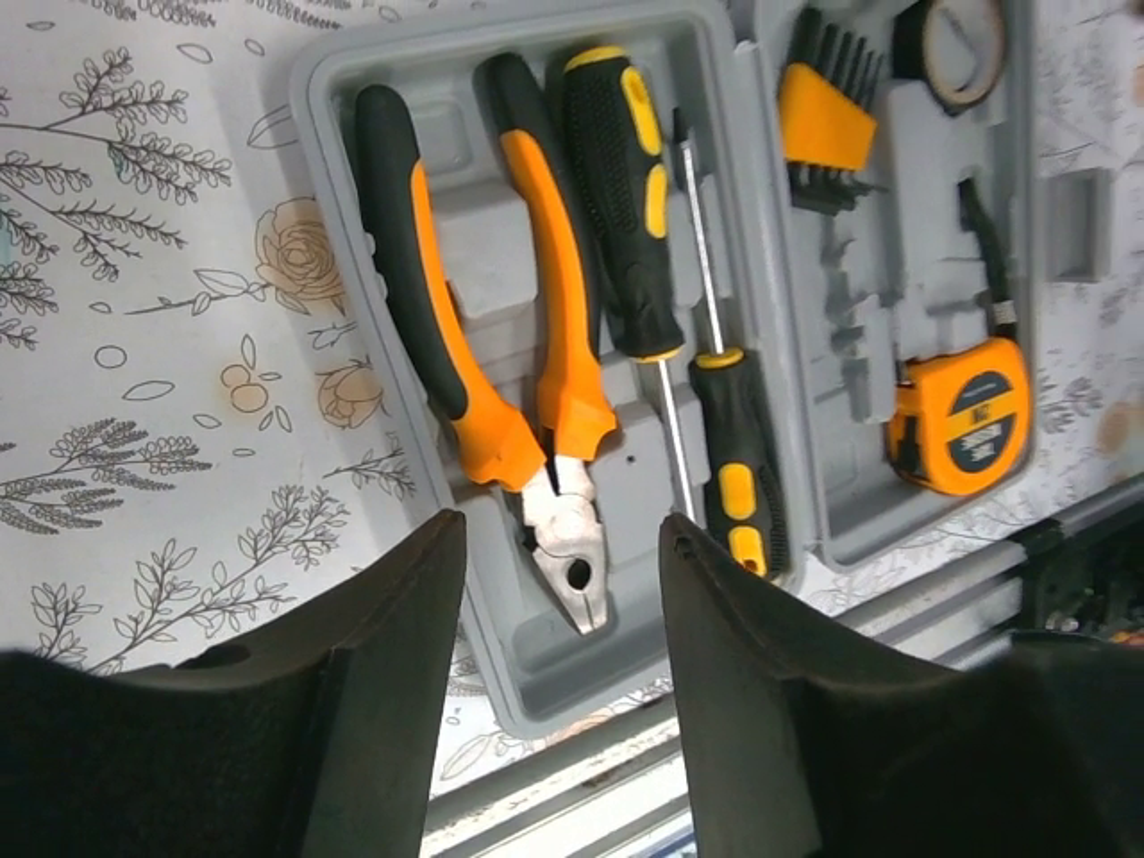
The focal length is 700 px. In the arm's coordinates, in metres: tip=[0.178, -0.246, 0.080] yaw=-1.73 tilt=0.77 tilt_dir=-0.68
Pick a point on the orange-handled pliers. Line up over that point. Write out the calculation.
Orange-handled pliers: at (503, 451)
Going straight down, the gripper lands at: (488, 472)
Error right in the picture ~ 0.004 m
Error up in the picture ~ 0.006 m
Picture right, in the arm's axes = (cos(yaw), sin(yaw)) = (cos(-1.73), sin(-1.73)) = (-0.159, -0.987)
Picture up, in the arm's axes = (-sin(yaw), cos(yaw)) = (0.987, -0.159)
Move = error right * picture right + error up * picture up = 0.004 * (-0.159, -0.987) + 0.006 * (0.987, -0.159) = (0.005, -0.005) m
Target = tip + move = (0.178, -0.246) + (0.005, -0.005) = (0.183, -0.251) m
Length of the move = sqrt(0.005**2 + (-0.005)**2) = 0.007 m
Lined up to begin with (within 0.02 m)? 0.007 < 0.02, so yes
